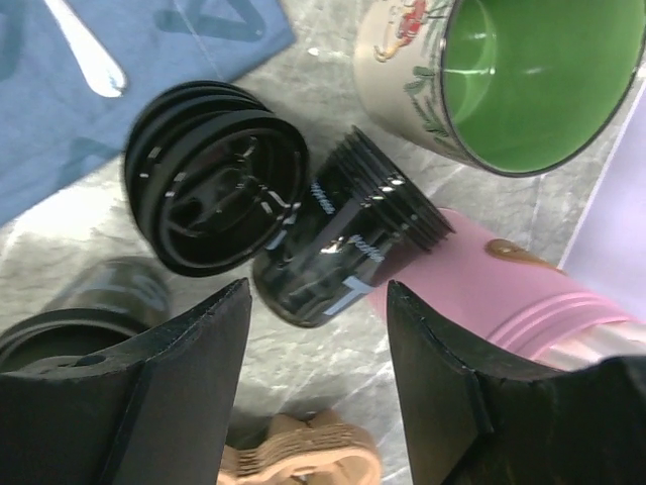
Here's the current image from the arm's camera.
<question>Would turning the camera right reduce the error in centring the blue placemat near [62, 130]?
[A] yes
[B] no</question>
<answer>B</answer>
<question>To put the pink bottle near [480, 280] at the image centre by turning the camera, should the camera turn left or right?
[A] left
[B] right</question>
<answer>B</answer>
